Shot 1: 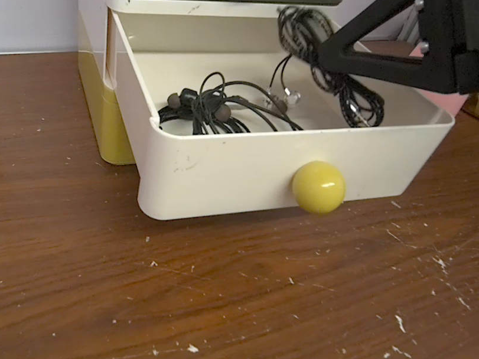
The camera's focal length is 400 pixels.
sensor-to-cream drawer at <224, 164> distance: 22 cm
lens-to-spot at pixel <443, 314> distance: 35 cm
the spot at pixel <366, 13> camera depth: 25 cm
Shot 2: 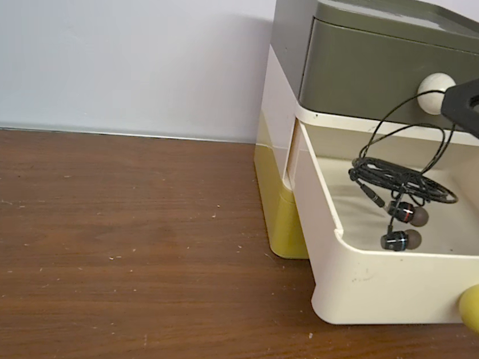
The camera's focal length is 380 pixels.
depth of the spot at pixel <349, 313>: 23 cm
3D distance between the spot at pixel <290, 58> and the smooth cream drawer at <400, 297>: 22 cm
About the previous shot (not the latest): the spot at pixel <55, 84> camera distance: 44 cm
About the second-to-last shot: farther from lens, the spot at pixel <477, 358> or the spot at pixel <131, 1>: The spot at pixel <477, 358>
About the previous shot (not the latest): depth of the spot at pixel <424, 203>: 45 cm
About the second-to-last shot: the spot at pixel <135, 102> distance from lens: 24 cm
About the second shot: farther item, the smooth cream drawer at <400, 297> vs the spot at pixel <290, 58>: The spot at pixel <290, 58>
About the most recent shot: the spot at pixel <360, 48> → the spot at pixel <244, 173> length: 26 cm
